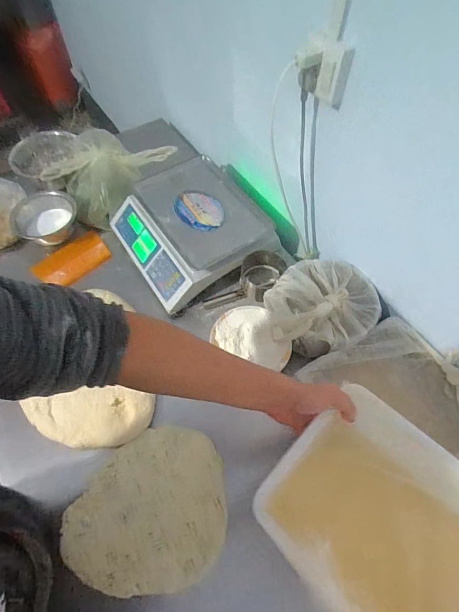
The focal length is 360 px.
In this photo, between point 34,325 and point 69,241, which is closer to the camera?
point 34,325

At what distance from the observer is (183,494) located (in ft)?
2.081

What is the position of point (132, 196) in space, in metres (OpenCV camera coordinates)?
(-0.248, -0.281, 0.909)

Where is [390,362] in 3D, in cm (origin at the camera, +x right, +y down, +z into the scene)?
(31.2, 11.0, 69.4)

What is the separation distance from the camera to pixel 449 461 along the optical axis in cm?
47.4

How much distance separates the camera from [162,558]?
1.942 ft

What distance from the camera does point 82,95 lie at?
7.483 feet

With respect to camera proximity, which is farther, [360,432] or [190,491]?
[190,491]

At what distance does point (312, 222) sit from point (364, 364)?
39.3 cm

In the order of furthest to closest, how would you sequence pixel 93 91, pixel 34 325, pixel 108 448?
pixel 93 91 → pixel 108 448 → pixel 34 325

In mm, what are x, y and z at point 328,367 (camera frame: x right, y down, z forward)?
(191, 118, 692)

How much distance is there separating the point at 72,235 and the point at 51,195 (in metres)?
0.129

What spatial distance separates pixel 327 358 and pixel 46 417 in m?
0.569

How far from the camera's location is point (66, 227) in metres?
0.942

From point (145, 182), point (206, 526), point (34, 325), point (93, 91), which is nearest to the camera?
point (34, 325)

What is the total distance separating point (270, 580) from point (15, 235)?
1.035m

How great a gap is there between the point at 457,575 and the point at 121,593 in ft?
1.622

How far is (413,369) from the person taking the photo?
691 millimetres

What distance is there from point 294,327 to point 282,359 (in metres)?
0.095

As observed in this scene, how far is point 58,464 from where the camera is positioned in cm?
67.8

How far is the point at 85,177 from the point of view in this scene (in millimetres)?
987

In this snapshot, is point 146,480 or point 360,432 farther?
point 146,480

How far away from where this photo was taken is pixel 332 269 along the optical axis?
773 millimetres
